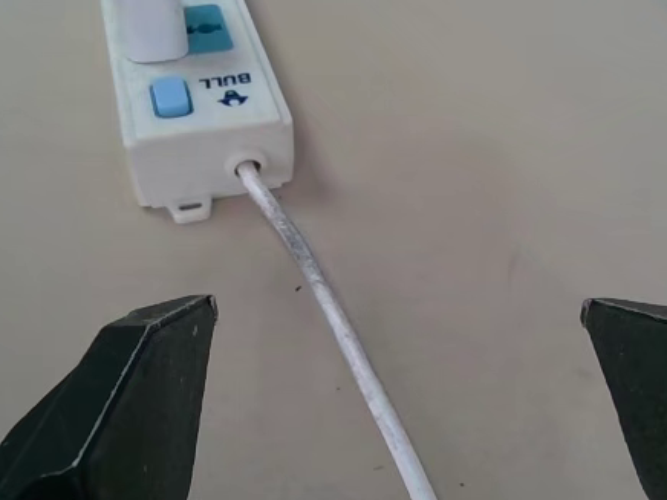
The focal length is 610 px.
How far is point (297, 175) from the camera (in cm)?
23.7
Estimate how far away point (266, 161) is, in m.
0.21
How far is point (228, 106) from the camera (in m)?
0.20
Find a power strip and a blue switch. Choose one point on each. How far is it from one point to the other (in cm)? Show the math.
Power strip: pixel (202, 112), depth ≈ 20.2 cm
Blue switch: pixel (169, 92), depth ≈ 20.1 cm
Difference in the image plane ≈ 1.3 cm
Depth difference = 20.2 − 20.1 = 0.1 cm
Distance = √(difference in the image plane² + depth difference²) = √(1.3² + 0.1²) = 1.3 cm
